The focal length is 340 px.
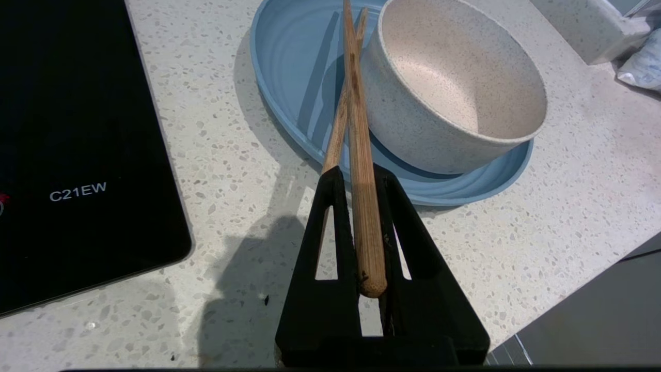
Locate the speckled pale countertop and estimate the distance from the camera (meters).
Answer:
(543, 206), 0.241 meters

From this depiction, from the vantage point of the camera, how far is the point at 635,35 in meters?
0.351

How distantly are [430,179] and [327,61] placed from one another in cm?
11.1

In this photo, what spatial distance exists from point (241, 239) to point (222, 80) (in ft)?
0.347

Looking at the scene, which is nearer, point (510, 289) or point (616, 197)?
point (510, 289)

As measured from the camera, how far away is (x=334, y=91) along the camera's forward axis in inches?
9.08

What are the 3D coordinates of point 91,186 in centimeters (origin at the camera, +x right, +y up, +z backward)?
(-11.0, 0.2, -15.4)

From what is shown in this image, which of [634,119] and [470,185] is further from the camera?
[634,119]

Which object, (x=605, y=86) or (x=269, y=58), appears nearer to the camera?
(x=269, y=58)

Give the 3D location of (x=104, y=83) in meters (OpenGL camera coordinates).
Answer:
(-0.122, 0.058, -0.181)

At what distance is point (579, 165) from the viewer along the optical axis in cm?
27.7

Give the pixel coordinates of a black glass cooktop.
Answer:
(78,129)

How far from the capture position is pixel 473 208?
221 millimetres

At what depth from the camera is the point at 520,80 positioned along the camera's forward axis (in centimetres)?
22.0

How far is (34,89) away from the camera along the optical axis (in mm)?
168

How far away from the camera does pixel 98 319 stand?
0.134 m

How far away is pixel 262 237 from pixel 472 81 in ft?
0.635

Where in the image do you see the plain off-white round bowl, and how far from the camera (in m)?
[454,87], 0.258 m

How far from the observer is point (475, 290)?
0.193 metres
